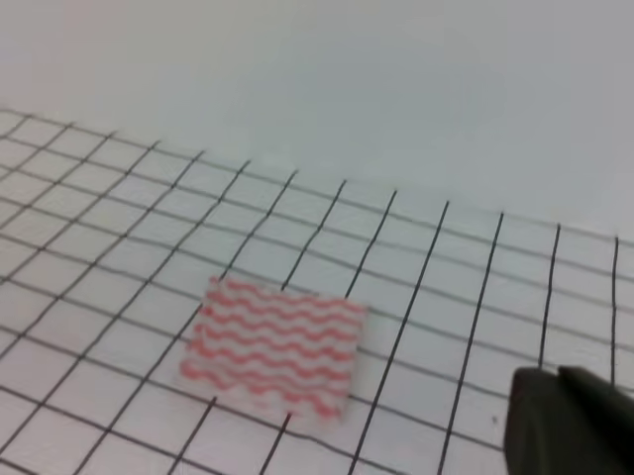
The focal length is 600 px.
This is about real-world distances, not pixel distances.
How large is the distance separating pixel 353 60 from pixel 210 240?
17.9cm

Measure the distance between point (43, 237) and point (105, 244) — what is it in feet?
0.158

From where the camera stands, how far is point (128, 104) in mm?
569

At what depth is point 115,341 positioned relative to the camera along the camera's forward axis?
0.403 m

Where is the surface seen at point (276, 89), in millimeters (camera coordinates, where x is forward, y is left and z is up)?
(506, 25, 139)

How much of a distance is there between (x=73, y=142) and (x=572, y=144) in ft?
1.409

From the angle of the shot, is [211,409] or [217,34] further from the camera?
[217,34]

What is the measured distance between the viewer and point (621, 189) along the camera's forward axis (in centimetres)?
47.5

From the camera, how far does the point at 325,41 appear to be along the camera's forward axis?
0.461 metres

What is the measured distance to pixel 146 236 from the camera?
478mm

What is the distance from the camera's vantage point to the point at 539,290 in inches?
18.32

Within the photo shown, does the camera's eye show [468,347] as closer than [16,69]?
Yes

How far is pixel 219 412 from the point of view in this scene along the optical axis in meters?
0.370

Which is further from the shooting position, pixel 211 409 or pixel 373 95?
pixel 373 95

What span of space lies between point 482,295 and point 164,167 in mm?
296

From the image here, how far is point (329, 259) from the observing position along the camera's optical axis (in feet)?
1.557

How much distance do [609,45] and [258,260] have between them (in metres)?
0.284

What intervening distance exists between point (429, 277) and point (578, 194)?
0.469 feet

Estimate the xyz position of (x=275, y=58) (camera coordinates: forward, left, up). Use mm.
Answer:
(485, 24, 158)

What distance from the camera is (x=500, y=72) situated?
0.436 m

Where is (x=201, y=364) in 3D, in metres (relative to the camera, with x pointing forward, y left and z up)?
(0.379, 0.066, -0.069)
